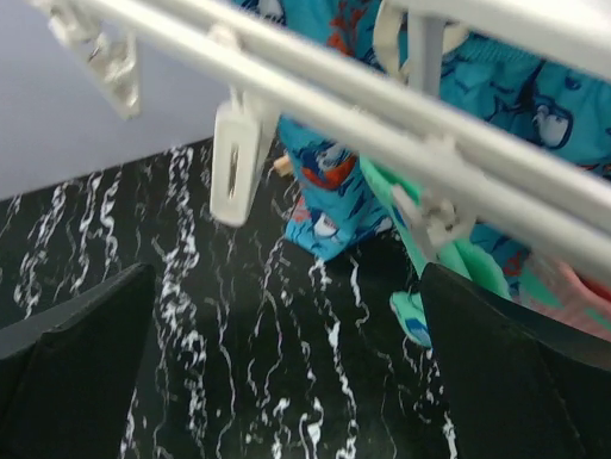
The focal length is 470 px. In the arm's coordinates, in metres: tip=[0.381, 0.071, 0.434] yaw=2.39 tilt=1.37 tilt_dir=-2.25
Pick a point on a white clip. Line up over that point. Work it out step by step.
White clip: at (247, 119)
Going straight down, the gripper lands at: (416, 406)
Error right in the picture: about 0.001 m
Error up in the picture: about 0.036 m
Picture right, in the arm's axes = (cos(yaw), sin(yaw)) = (cos(2.39), sin(2.39)) = (-0.731, 0.683)
Picture up, in the arm's axes = (-sin(yaw), cos(yaw)) = (-0.683, -0.731)
Move = error right * picture right + error up * picture up = 0.001 * (-0.731, 0.683) + 0.036 * (-0.683, -0.731) = (-0.025, -0.026) m
Target = tip + move = (0.381, 0.071) + (-0.025, -0.026) = (0.356, 0.045) m
Length of the move = sqrt((-0.025)^2 + (-0.026)^2) = 0.036 m
Lined up before moving (within 0.02 m)? 0.036 >= 0.02, so no
